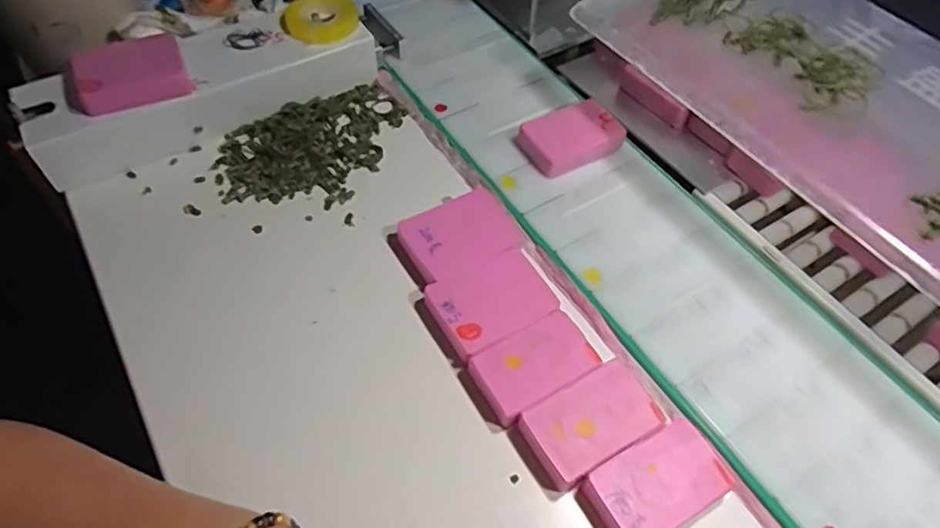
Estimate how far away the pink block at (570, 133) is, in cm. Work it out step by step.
Edges: (525, 156), (615, 118)
Real size ≈ 7.3 cm
Size in pixels = √((615 − 525)² + (156 − 118)²) = 98 px
Focal length ≈ 610 px
Depth = focal length × real size ÷ size in pixels = 610 × 7.3 ÷ 98 = 45.4 cm
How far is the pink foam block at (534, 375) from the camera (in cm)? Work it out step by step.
Edges: (482, 397), (580, 330)
Real size ≈ 6.9 cm
Size in pixels = √((580 − 482)² + (397 − 330)²) = 119 px
Depth = focal length × real size ÷ size in pixels = 610 × 6.9 ÷ 119 = 35.4 cm
